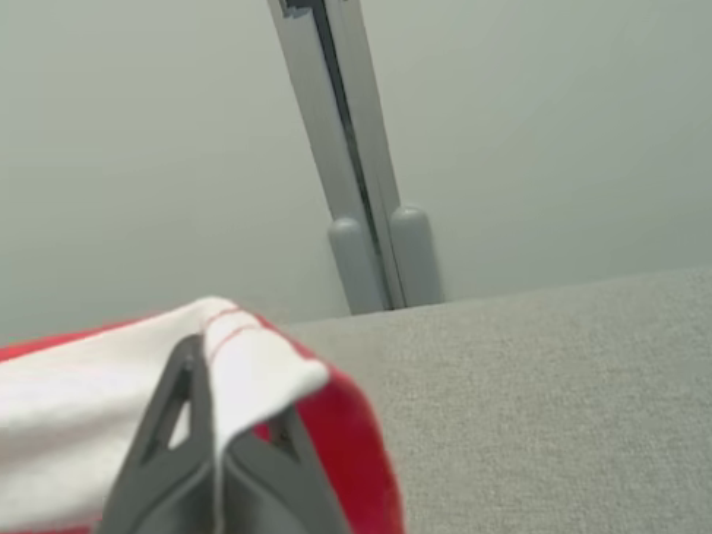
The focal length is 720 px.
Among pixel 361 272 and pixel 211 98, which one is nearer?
pixel 211 98

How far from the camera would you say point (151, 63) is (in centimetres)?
74.0

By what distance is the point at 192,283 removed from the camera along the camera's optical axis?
0.892 metres

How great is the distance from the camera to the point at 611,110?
0.753m

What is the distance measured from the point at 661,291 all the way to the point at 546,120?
1.154 ft

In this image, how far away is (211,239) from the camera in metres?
0.862

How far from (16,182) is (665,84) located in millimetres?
692

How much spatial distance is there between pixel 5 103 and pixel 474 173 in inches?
20.50

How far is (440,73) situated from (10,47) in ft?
1.472

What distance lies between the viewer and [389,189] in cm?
82.2

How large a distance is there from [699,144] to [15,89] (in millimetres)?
698

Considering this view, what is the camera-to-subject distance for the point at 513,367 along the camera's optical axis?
0.412 metres

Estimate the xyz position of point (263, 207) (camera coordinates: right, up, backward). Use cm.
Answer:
(-10.7, 6.9, -83.5)

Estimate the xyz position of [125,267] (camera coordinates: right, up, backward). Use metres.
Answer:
(-0.293, 0.000, -0.888)

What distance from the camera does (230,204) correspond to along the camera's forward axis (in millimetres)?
835

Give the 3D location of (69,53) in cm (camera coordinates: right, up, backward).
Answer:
(-30.2, 22.9, -73.0)

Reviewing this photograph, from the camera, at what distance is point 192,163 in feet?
2.637

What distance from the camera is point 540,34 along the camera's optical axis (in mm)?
715

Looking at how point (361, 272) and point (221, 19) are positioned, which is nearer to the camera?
point (221, 19)

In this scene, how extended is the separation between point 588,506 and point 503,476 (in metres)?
0.037
